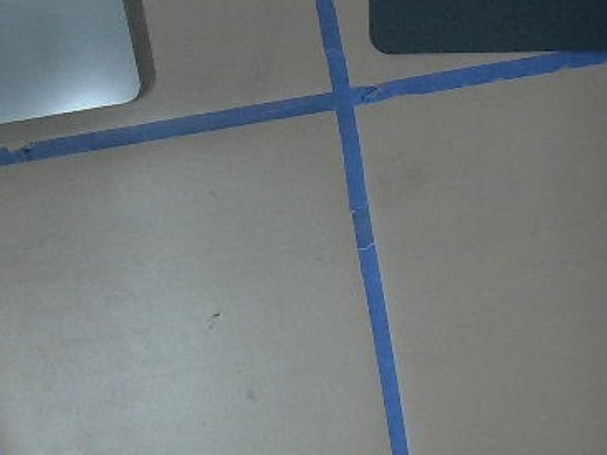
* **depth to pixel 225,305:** 45.5 cm
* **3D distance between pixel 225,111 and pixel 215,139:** 1.7 cm
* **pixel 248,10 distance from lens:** 43.3 cm
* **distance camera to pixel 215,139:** 44.4 cm
